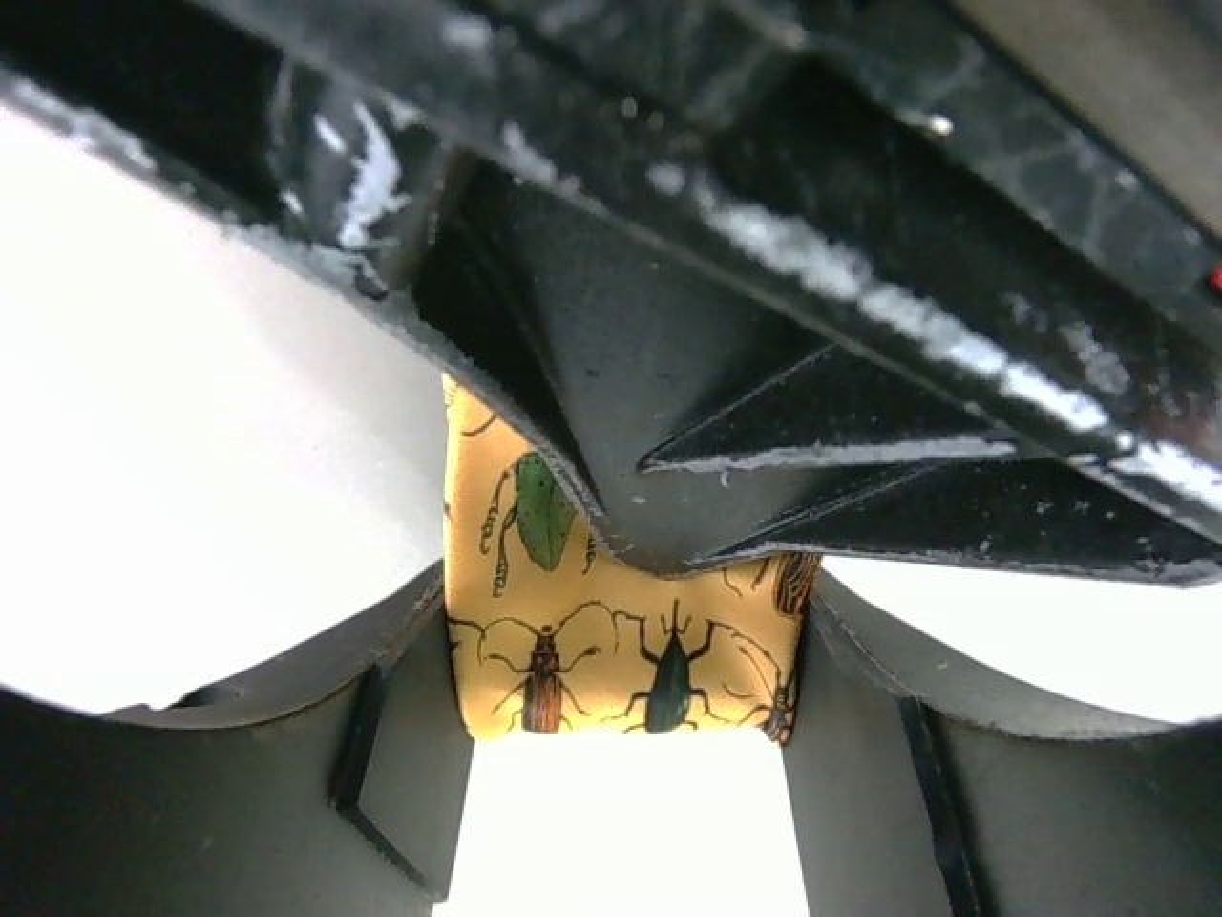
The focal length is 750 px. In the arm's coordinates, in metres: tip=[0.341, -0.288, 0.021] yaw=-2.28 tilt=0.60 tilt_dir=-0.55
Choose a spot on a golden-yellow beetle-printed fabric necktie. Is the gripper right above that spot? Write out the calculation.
Golden-yellow beetle-printed fabric necktie: pixel (569, 639)
Where the gripper would land: (625, 555)
Offset right in the image ≈ -0.005 m
Offset up in the image ≈ 0.001 m
Image right, in the arm's axes = (cos(yaw), sin(yaw)) = (cos(-2.28), sin(-2.28)) = (-0.651, -0.759)
Image up, in the arm's axes = (-sin(yaw), cos(yaw)) = (0.759, -0.651)
Move = offset right * image right + offset up * image up = -0.005 * (-0.651, -0.759) + 0.001 * (0.759, -0.651) = (0.004, 0.003) m
Target = tip + move = (0.341, -0.288) + (0.004, 0.003) = (0.345, -0.285) m
Distance to move = sqrt(0.004^2 + 0.003^2) = 0.005 m
Lined up (within 0.02 m)? 0.005 < 0.02, so yes
